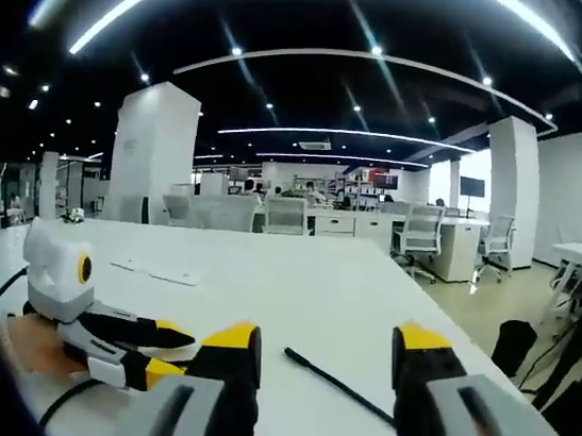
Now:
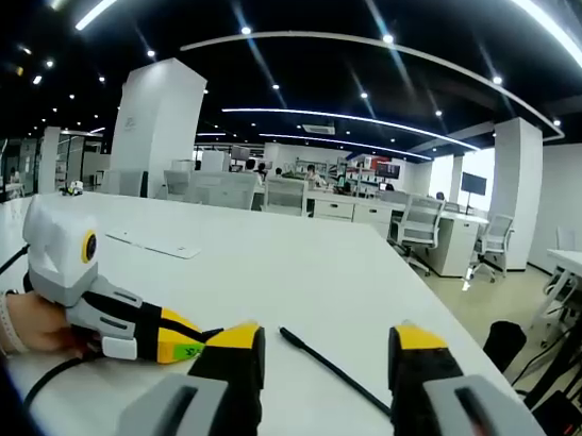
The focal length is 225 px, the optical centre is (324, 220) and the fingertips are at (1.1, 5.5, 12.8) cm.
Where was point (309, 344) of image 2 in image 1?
[313, 363]
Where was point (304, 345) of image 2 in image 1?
[309, 363]
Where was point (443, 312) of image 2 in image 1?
[446, 320]
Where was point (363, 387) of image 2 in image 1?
[366, 399]
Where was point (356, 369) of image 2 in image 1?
[360, 383]
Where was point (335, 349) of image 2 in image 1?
[340, 366]
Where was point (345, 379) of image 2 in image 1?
[349, 392]
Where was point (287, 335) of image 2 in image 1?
[292, 355]
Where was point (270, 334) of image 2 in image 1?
[274, 354]
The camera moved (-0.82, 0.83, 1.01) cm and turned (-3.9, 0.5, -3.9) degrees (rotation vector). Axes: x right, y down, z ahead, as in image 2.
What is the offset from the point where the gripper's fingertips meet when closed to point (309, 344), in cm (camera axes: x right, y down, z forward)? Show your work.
Same point in image 1: (313, 363)
Lens distortion: too large to triangulate
Depth ~ 21.0 cm
Right of the camera ~ -1.6 cm
Down from the camera ~ 13.1 cm
Offset = (right, down, depth) - fingertips = (-1.6, 13.1, 21.0) - (1.1, 5.5, 12.8) = (-2.7, 7.6, 8.2) cm
Between the fingers? no
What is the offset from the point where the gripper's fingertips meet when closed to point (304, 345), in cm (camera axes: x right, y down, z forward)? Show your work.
Same point in image 1: (309, 363)
Lens distortion: too large to triangulate
Depth ~ 19.6 cm
Right of the camera ~ -1.9 cm
Down from the camera ~ 12.3 cm
Offset = (right, down, depth) - fingertips = (-1.9, 12.3, 19.6) - (1.1, 5.5, 12.8) = (-3.0, 6.8, 6.8) cm
Between the fingers? no
